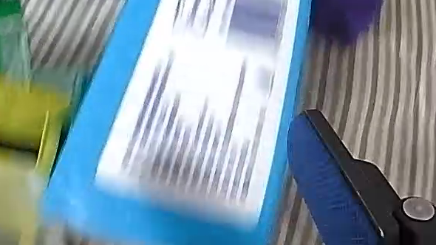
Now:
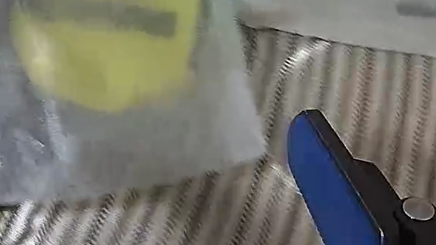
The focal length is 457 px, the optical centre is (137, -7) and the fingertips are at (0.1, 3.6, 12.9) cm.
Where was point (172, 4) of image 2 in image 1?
[13, 233]
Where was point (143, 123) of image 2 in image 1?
out of view
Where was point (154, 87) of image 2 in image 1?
out of view
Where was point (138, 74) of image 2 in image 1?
out of view
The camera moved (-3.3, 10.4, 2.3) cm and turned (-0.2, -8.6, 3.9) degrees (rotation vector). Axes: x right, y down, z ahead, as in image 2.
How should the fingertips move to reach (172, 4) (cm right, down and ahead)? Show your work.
Match in image 1: (13, 233)
Lens distortion: too large to triangulate
Depth: about 15.9 cm
Right of the camera = (x - centre x) * depth / focal length = (172 - 137) * 15.9 / 457 = 1.2 cm
Down from the camera = (y - centre y) * depth / focal length = (4 - (-7)) * 15.9 / 457 = 0.4 cm
Offset = (right, down, depth) - fingertips = (1.2, 0.4, 15.9) - (0.1, 3.6, 12.9) = (1.1, -3.2, 3.0) cm
Between the fingers? no
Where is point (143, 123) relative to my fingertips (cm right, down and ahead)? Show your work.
Match in image 1: out of view, so can't triangulate
Depth: about 14.8 cm
Right of the camera: about 0.2 cm
Down from the camera: about 4.4 cm
Offset = (right, down, depth) - fingertips = (0.2, 4.4, 14.8) - (0.1, 3.6, 12.9) = (0.1, 0.8, 1.9) cm
Between the fingers? no
